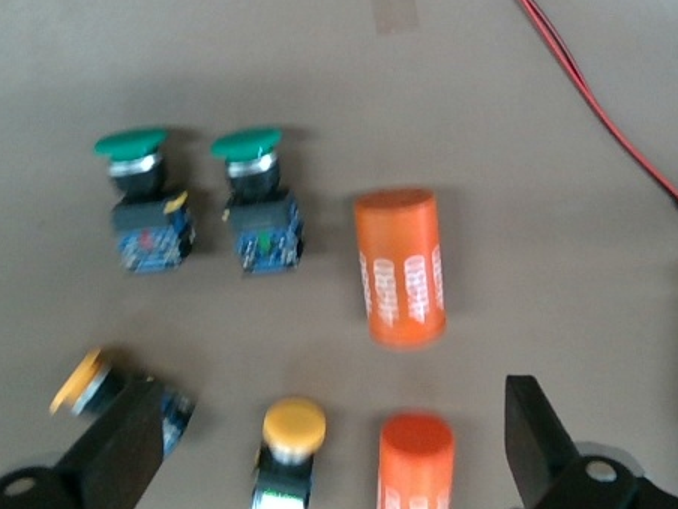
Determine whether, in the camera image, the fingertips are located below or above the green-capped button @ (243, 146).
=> The fingertips appear below the green-capped button @ (243, 146) in the camera image.
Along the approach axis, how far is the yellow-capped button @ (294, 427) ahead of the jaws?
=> The yellow-capped button @ (294, 427): 18.9 centimetres.
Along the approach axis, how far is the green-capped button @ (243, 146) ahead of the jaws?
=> The green-capped button @ (243, 146): 15.1 centimetres.
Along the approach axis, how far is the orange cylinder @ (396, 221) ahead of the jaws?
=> The orange cylinder @ (396, 221): 14.3 centimetres.
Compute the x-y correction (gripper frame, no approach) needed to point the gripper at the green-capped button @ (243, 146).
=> The alignment correction needed for the green-capped button @ (243, 146) in the tool frame is 5.9 centimetres to the left and 6.3 centimetres up.
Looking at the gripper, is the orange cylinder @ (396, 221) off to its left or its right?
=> Pretty sure it's right.
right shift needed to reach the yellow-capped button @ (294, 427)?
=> nope
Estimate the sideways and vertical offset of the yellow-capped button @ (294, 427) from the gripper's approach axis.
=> It's 3.9 centimetres to the left and 11.4 centimetres down in the gripper's frame.
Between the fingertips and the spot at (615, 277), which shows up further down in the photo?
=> The fingertips are further down in the photo.
